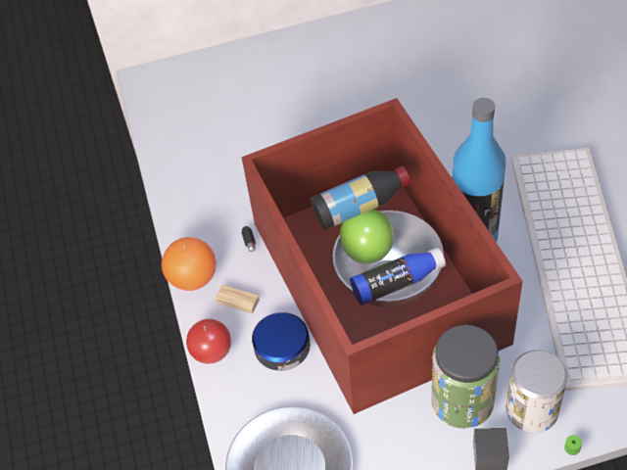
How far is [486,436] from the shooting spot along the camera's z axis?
1465mm

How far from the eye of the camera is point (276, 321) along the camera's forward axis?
160.6cm

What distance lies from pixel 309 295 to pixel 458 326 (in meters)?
0.22

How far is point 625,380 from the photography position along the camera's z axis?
153.2 cm

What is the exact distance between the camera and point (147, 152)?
6.133ft

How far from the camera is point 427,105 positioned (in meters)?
1.89

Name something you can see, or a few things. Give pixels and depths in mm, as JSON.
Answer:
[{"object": "can", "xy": [281, 341], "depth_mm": 1586}, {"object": "block", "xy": [237, 299], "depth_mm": 1658}]

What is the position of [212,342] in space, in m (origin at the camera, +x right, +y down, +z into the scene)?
(-0.147, 0.155, 1.568)

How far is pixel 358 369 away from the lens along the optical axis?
57.08 inches

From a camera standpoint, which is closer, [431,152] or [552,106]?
[431,152]

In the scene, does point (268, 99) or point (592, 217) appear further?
point (268, 99)

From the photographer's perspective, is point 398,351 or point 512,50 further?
point 512,50

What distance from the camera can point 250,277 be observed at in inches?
66.89

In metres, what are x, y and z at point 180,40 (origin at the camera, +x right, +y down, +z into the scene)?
(-0.243, -0.356, 1.982)

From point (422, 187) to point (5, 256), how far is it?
1.35m

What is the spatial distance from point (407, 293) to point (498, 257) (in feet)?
0.68

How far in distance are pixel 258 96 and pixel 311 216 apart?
293mm

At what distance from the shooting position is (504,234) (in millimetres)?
1712
